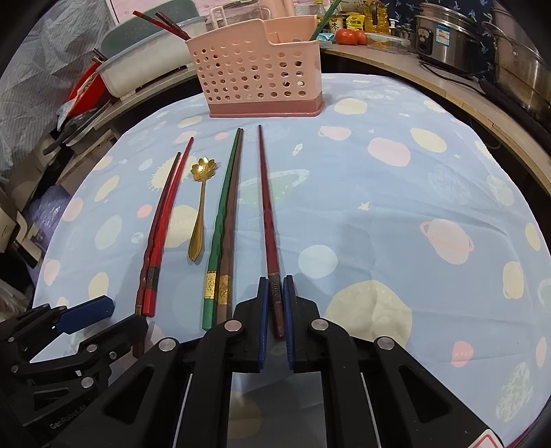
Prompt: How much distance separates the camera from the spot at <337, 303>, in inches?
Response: ~4.5 in

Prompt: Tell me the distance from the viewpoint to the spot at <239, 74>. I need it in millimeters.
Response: ~227 mm

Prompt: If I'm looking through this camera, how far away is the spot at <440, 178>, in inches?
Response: ~6.2 in

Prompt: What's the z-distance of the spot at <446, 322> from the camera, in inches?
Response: ~3.6 in

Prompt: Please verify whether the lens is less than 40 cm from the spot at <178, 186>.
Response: yep

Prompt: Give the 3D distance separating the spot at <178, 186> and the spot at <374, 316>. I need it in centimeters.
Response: ~21.1 cm

